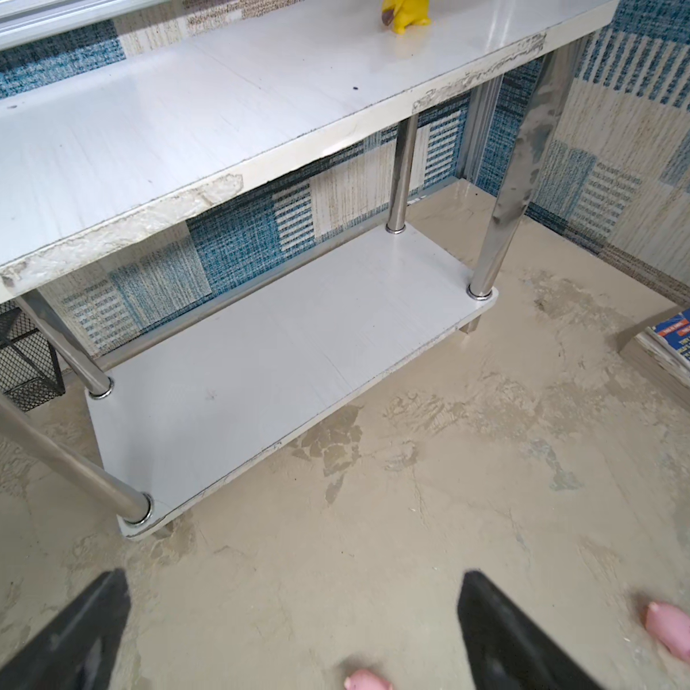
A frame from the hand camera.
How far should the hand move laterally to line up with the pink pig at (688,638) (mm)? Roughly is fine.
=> 320 mm right.
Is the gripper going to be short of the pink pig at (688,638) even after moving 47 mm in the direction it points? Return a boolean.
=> True
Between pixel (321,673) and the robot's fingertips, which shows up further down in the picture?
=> Pixel (321,673).
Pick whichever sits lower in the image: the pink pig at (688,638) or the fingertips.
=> The pink pig at (688,638).
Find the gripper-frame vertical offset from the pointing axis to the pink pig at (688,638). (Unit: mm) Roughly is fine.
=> 255 mm down.
